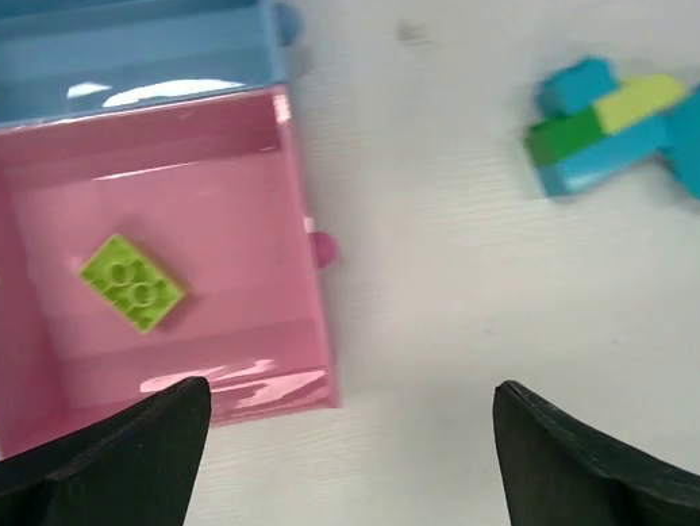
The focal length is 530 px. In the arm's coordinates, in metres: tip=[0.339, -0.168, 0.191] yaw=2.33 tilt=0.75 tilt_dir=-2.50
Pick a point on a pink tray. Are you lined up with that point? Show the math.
Pink tray: pixel (306, 337)
Spot straight below the gripper: (331, 337)
Error right in the picture ~ -0.012 m
Error up in the picture ~ -0.011 m
Picture right, in the arm's axes = (cos(yaw), sin(yaw)) = (cos(2.33), sin(2.33)) = (-0.688, 0.725)
Picture up, in the arm's axes = (-sin(yaw), cos(yaw)) = (-0.725, -0.688)
Move = error right * picture right + error up * picture up = -0.012 * (-0.688, 0.725) + (-0.011) * (-0.725, -0.688) = (0.016, -0.001) m
New position = tip + move = (0.339, -0.168) + (0.016, -0.001) = (0.355, -0.169) m
Distance to move = sqrt(0.016**2 + (-0.001)**2) = 0.016 m
Lined up (within 0.02 m)? 0.016 < 0.02, so yes
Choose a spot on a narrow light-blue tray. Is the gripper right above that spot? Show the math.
Narrow light-blue tray: pixel (116, 66)
Spot straight below the gripper: (331, 337)
Error right in the picture ~ -0.112 m
Error up in the picture ~ 0.138 m
Picture right, in the arm's axes = (cos(yaw), sin(yaw)) = (cos(2.33), sin(2.33)) = (-0.688, 0.725)
Picture up, in the arm's axes = (-sin(yaw), cos(yaw)) = (-0.725, -0.688)
Move = error right * picture right + error up * picture up = -0.112 * (-0.688, 0.725) + 0.138 * (-0.725, -0.688) = (-0.023, -0.176) m
New position = tip + move = (0.339, -0.168) + (-0.023, -0.176) = (0.316, -0.344) m
Distance to move = sqrt((-0.023)**2 + (-0.176)**2) = 0.177 m
Lined up (within 0.02 m)? 0.177 >= 0.02, so no
